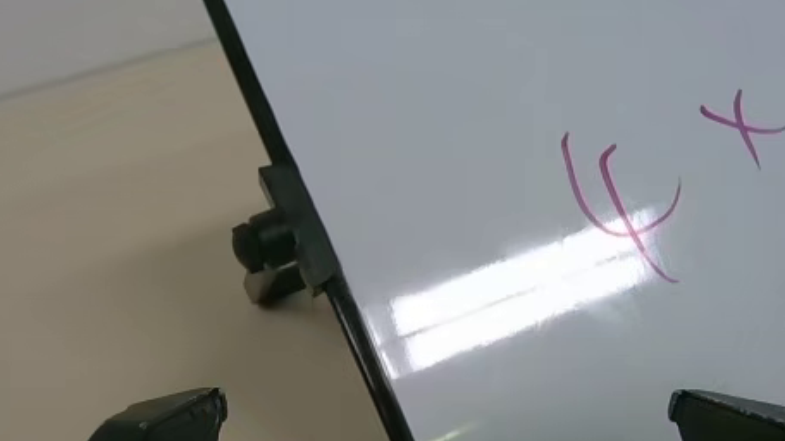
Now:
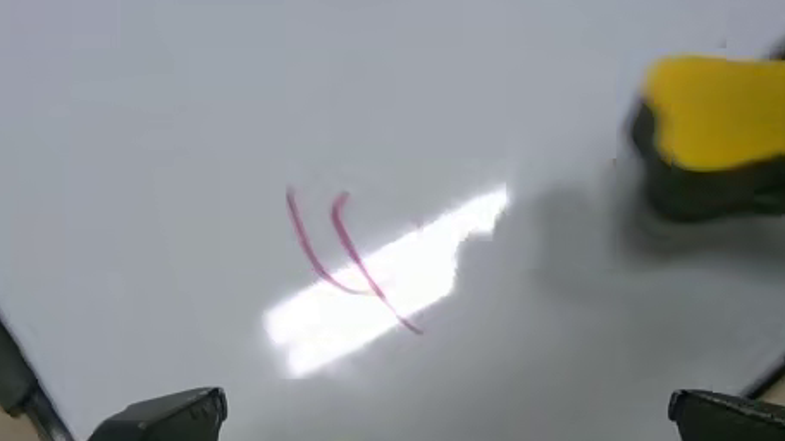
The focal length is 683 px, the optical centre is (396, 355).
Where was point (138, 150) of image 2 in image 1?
[439, 82]
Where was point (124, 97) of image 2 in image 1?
[432, 34]
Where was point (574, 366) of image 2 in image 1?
out of view
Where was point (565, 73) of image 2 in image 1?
out of view
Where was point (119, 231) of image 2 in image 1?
[417, 150]
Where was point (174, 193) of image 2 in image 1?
[466, 123]
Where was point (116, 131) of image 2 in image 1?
[422, 63]
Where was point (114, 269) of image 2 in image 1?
[409, 182]
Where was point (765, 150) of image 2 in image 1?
out of view
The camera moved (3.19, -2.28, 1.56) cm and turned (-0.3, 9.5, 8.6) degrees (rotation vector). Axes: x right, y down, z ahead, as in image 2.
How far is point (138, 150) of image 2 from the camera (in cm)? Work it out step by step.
Match in image 1: (439, 82)
Lens distortion: small
Without the rotation = (439, 82) rotated by (0.3, -9.5, -8.6) degrees = (284, 81)
Parallax in x = 284 - 138 = 146 px
Pixels from centre = 284 - 396 = -112 px
Depth = (focal length × move right - pixels from centre × move ahead) / parallax = (683 × 3.19 - (-112) × 1.56) / 146 = (2178.77 - (-174.72)) / 146 = 2353.49 / 146 = 16.1 cm
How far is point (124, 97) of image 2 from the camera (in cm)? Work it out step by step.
Match in image 1: (432, 34)
Lens distortion: small
Without the rotation = (432, 34) rotated by (0.3, -9.5, -8.6) degrees = (269, 33)
Parallax in x = 269 - 124 = 145 px
Pixels from centre = 269 - 396 = -127 px
Depth = (focal length × move right - pixels from centre × move ahead) / parallax = (683 × 3.19 - (-127) × 1.56) / 145 = (2178.77 - (-198.12)) / 145 = 2376.89 / 145 = 16.4 cm
